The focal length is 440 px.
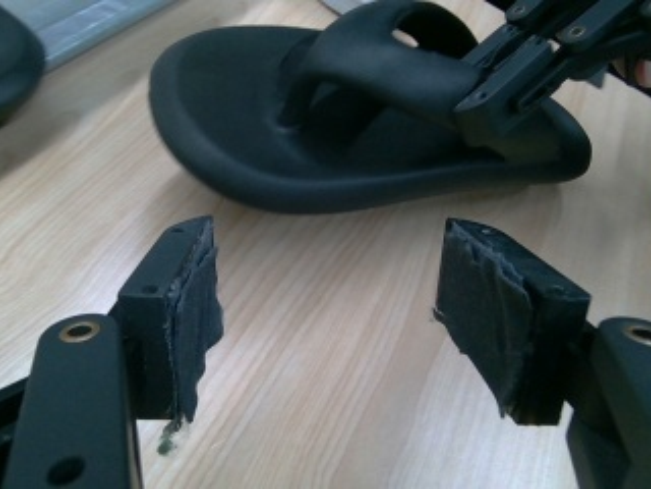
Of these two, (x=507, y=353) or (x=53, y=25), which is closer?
(x=507, y=353)

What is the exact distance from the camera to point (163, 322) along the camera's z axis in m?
0.071

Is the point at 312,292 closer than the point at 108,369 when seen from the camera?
No

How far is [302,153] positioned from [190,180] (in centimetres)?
7.7

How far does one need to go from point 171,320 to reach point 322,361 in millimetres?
141

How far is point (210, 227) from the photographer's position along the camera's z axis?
4.05 inches

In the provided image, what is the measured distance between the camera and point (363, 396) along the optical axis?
20.4 centimetres

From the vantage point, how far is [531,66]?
168 mm

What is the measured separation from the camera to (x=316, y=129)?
0.645 ft

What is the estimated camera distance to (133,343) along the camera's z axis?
0.071m

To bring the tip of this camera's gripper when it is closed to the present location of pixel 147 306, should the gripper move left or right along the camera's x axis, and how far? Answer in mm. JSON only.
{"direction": "left", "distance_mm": 29}

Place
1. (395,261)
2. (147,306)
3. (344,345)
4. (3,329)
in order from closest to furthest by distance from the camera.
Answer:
(147,306), (3,329), (344,345), (395,261)

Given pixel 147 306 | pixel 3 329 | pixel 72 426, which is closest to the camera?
pixel 72 426

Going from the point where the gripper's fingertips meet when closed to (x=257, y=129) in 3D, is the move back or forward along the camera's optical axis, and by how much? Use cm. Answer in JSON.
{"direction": "forward", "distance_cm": 7.4}

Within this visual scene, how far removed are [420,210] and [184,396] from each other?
0.218 metres

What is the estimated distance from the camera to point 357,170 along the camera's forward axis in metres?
0.191

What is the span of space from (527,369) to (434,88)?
4.95 inches

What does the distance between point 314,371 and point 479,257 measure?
12.6cm

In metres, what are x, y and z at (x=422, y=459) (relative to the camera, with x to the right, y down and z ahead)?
(0.042, 0.094, 0.198)

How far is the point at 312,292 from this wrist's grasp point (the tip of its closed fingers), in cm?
11.3

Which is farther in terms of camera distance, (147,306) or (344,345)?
(344,345)

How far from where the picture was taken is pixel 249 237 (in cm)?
22.6

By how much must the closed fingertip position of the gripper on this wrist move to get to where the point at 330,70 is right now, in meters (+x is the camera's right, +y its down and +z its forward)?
(0.002, -0.071, 0.064)

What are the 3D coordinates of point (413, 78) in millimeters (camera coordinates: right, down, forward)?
(34, -64, 174)

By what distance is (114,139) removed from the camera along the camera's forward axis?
23.0cm

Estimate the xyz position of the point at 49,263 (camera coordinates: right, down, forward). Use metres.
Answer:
(-0.123, 0.009, 0.186)

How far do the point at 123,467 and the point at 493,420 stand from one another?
0.210 metres
